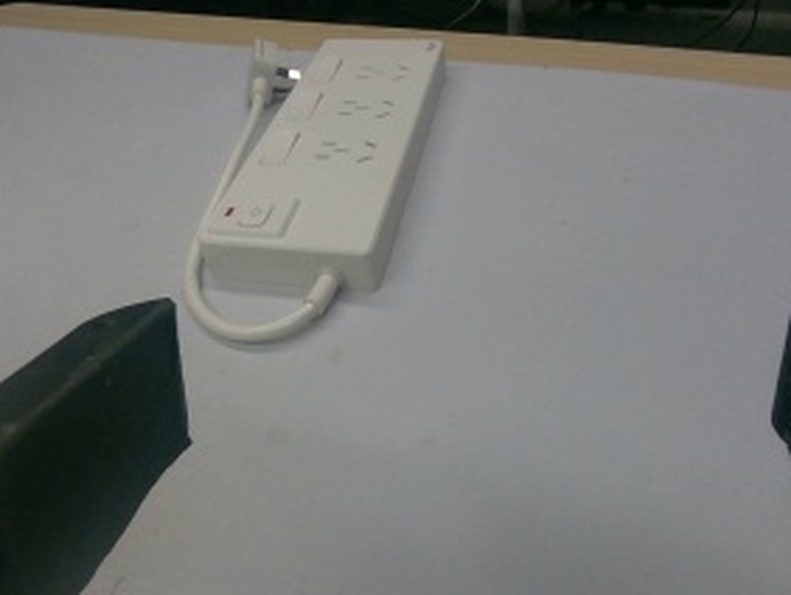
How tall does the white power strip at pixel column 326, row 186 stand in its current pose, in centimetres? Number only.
2.7
